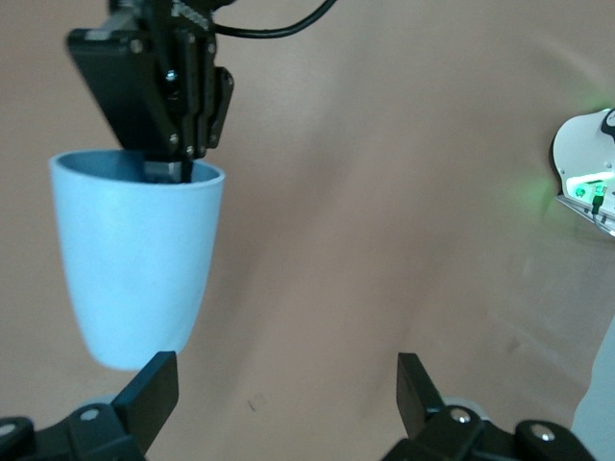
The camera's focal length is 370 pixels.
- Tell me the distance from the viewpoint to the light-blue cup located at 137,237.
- 23.0 centimetres
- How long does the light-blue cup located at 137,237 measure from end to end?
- 15.3 centimetres
